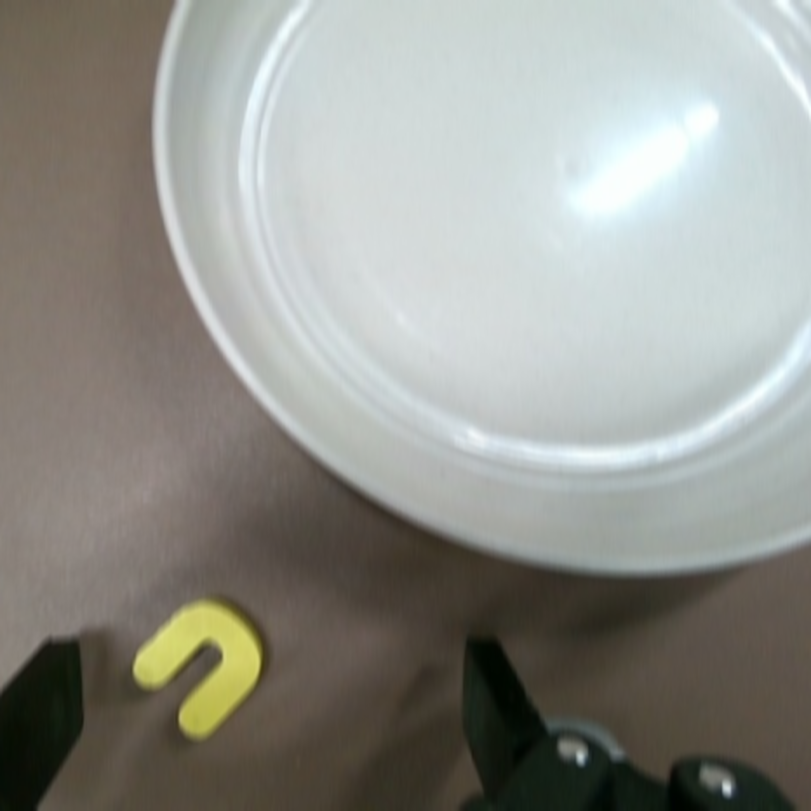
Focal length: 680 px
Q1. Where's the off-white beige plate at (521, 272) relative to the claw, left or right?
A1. Right

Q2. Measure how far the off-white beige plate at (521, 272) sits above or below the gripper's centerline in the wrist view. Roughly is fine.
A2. Up 9 centimetres

